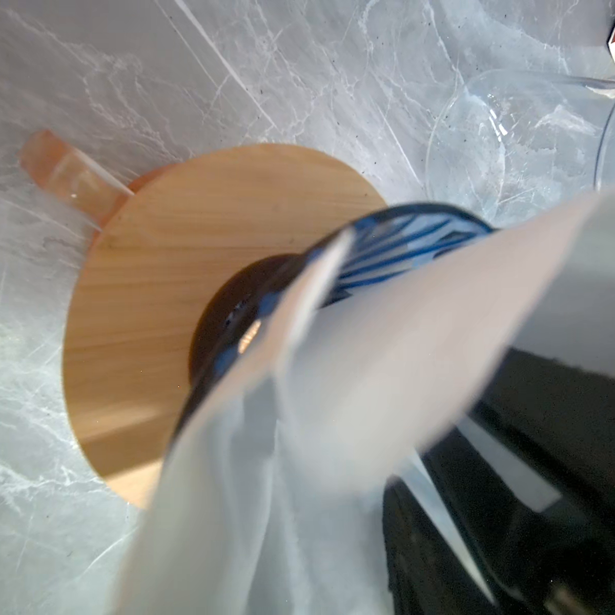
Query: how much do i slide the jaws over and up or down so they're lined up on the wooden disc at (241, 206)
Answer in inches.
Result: 0.7 inches to the left; 2.6 inches up
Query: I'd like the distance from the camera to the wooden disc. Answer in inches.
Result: 3.7 inches
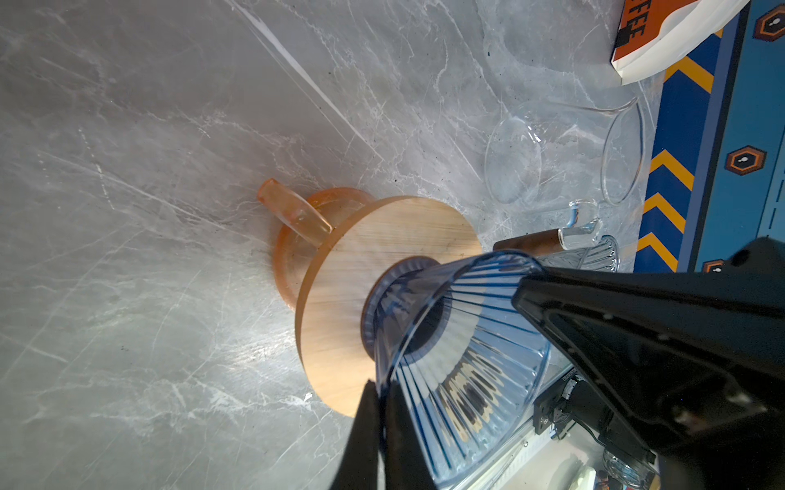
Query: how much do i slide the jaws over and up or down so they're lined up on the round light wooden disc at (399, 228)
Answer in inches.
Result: 0.4 inches to the right; 1.2 inches up
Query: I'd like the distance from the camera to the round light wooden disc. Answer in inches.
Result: 5.4 inches
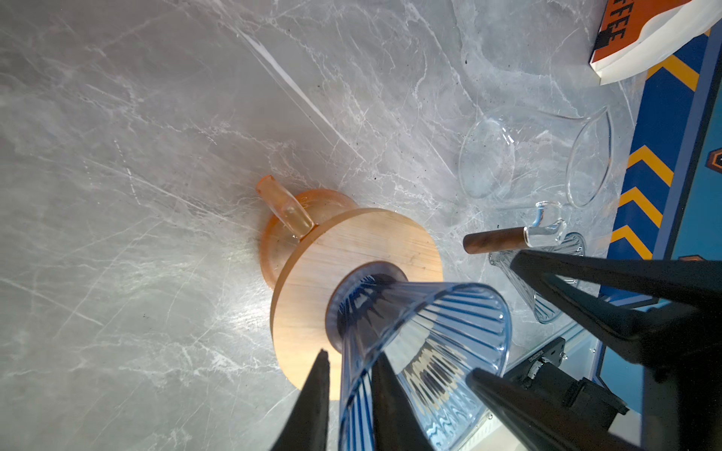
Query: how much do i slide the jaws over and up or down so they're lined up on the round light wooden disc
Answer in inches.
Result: 0.4 inches to the right; 0.6 inches up
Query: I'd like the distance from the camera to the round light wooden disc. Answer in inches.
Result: 5.8 inches
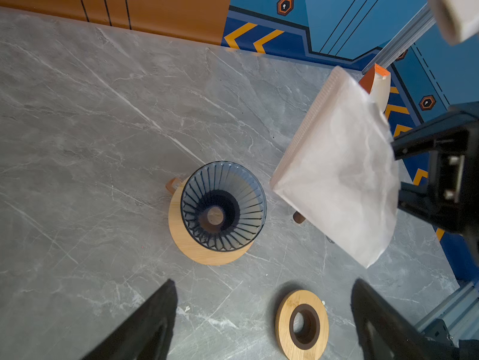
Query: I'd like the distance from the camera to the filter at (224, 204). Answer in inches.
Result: 11.1 inches
